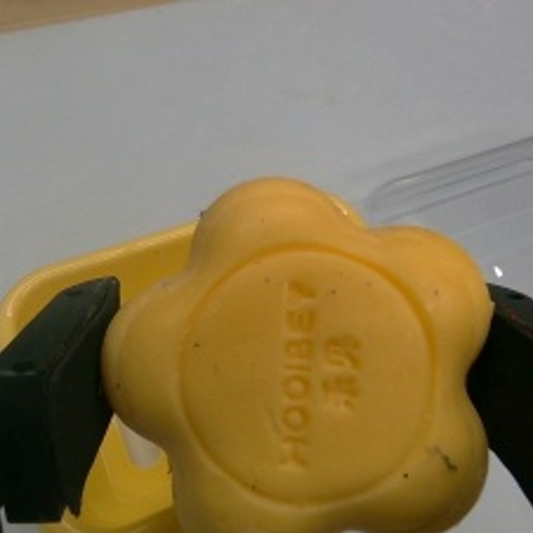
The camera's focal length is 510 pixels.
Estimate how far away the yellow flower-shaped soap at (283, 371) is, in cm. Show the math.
Real size ~ 5.2 cm
Edge pixels: (104, 371), (465, 371)
Size in the image = 465 - 104 = 361 px
Depth = focal length * real size / size in the image = 510 * 5.2 / 361 = 7.3 cm
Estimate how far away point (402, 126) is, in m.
0.268
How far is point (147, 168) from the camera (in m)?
0.242
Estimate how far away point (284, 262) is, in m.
0.069
